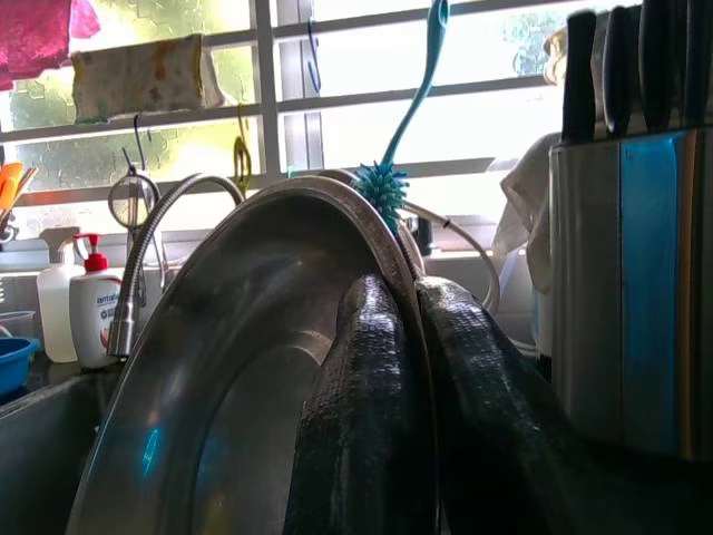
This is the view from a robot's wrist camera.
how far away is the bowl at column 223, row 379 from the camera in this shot 0.21 m
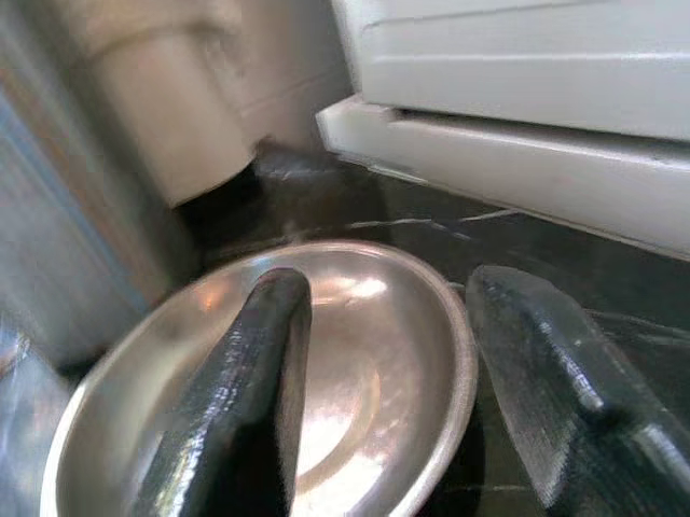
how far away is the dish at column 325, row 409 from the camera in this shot 0.22 m
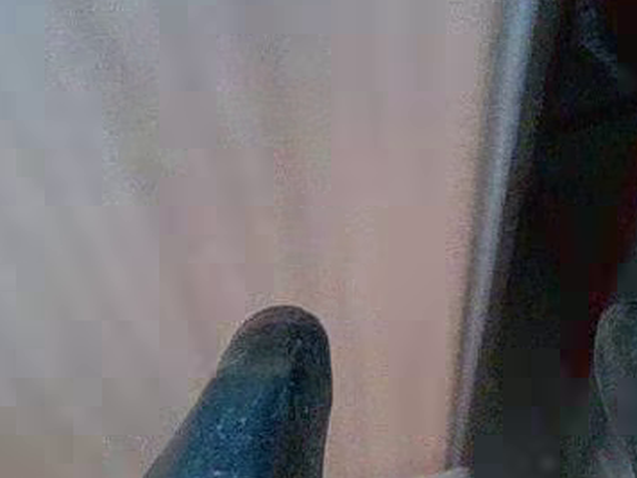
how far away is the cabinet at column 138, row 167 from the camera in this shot 0.26 m
